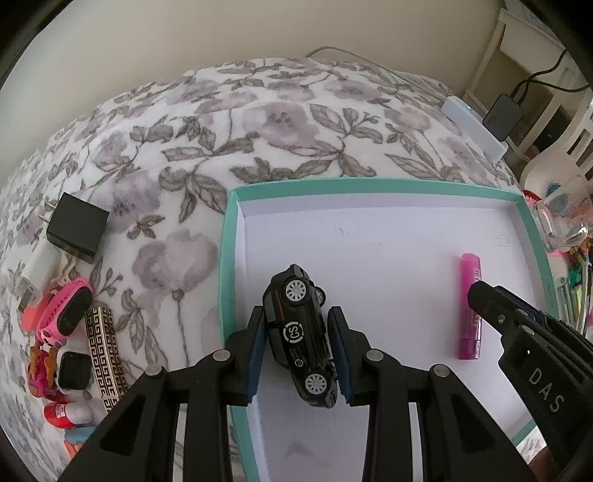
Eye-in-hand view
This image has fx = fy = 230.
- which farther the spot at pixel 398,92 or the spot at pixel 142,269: The spot at pixel 398,92.
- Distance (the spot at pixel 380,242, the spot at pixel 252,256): 3 inches.
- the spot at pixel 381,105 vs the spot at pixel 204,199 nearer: The spot at pixel 204,199.
